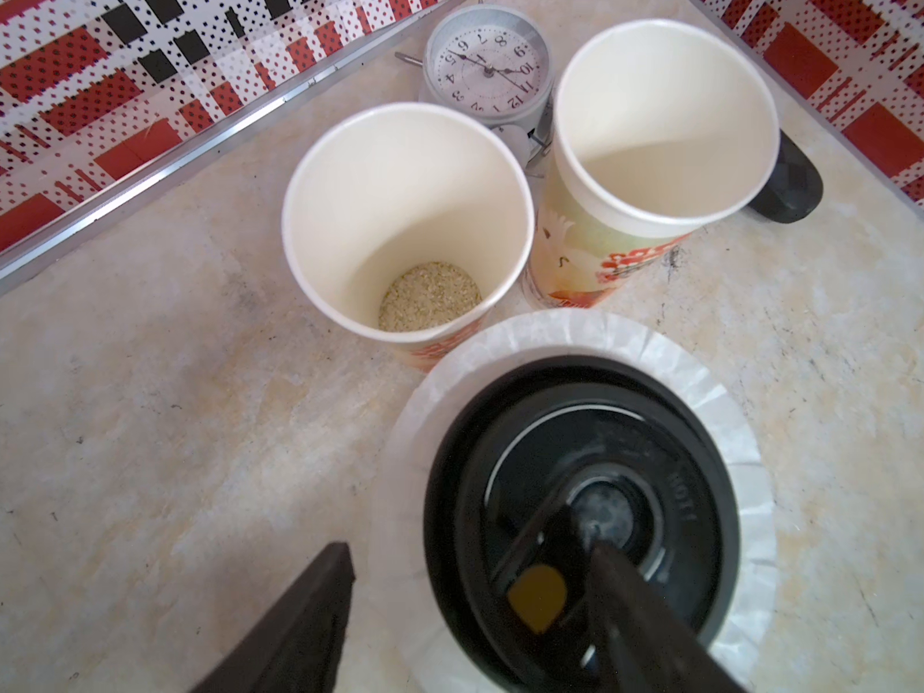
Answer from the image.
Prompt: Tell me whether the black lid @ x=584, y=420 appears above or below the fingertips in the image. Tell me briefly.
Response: The black lid @ x=584, y=420 appears above the fingertips in the image.

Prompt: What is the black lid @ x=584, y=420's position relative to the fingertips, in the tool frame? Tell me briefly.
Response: 3.1 cm to the right, 2.3 cm up and 2.2 cm forward, relative to the hand.

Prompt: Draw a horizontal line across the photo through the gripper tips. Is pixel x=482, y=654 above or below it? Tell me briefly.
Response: Pixel x=482, y=654 appears below the gripper tips in the photo.

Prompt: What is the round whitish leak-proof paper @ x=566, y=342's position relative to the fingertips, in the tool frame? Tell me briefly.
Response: 3.1 cm to the right, 3.2 cm up and 4.8 cm forward, relative to the hand.

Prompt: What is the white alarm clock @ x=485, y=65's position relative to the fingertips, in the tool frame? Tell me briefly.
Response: 1.5 cm to the right, 13.2 cm up and 30.9 cm forward, relative to the hand.

